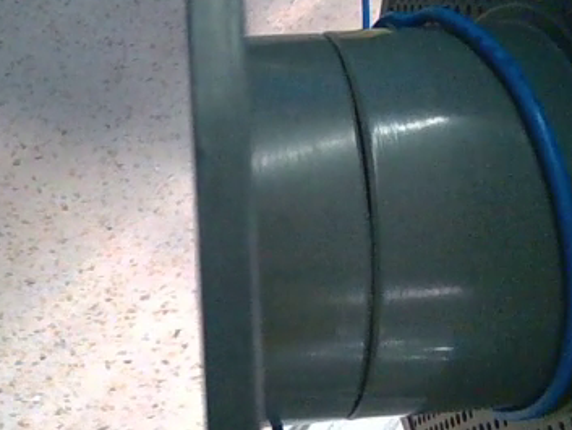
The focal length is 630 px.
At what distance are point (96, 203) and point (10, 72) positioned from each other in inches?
3.34

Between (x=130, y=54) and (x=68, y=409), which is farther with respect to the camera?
(x=130, y=54)

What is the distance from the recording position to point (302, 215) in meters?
0.107

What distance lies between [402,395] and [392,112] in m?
0.052

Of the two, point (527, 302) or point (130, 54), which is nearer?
point (527, 302)

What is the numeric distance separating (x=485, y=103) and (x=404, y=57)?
0.017 m

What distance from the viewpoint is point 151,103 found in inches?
15.10

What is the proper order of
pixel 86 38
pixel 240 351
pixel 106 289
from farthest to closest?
pixel 86 38 > pixel 106 289 > pixel 240 351

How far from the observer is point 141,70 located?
0.384 metres

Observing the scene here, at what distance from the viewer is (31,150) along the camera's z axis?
33.8cm

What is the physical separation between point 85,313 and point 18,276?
0.134ft

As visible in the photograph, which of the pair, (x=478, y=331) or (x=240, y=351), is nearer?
(x=240, y=351)

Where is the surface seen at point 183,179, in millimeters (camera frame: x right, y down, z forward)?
(-63, -21, 385)

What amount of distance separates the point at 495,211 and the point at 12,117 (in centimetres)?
29.4

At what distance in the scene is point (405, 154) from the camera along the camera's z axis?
111 mm

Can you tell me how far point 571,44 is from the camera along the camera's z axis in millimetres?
119

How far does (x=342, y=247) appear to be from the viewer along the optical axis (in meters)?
0.109

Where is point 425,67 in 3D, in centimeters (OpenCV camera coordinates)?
(2.5, -2.7, 12.0)

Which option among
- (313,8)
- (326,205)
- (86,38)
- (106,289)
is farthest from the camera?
(313,8)

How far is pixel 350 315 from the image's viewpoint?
111 mm

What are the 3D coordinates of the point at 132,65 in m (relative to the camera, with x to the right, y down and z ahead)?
(-0.093, -0.090, 0.381)

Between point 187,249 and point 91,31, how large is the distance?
14.0cm

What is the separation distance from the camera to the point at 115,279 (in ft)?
1.147
